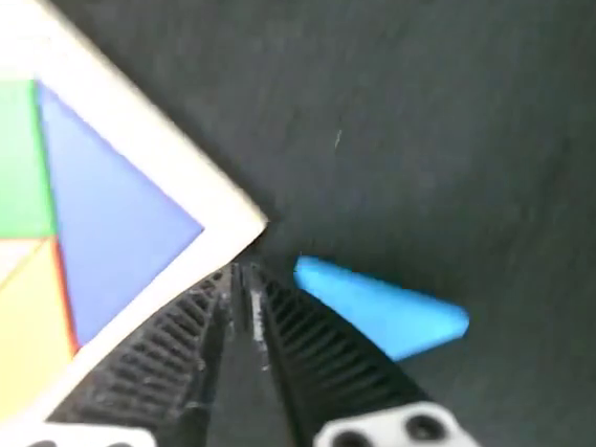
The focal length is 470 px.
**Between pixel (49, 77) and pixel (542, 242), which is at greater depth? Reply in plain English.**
When pixel (49, 77) and pixel (542, 242) are compared by camera distance, the farther is pixel (542, 242).

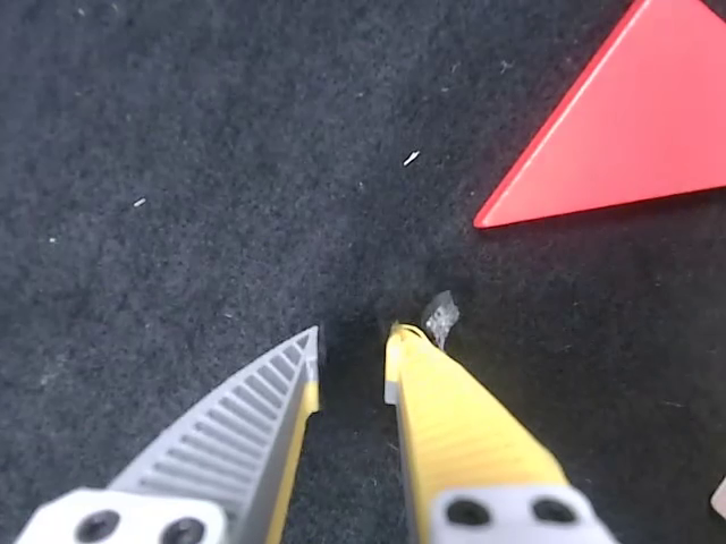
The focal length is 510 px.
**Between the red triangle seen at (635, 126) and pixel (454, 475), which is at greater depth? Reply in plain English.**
When the red triangle seen at (635, 126) and pixel (454, 475) are compared by camera distance, the farther is the red triangle seen at (635, 126).

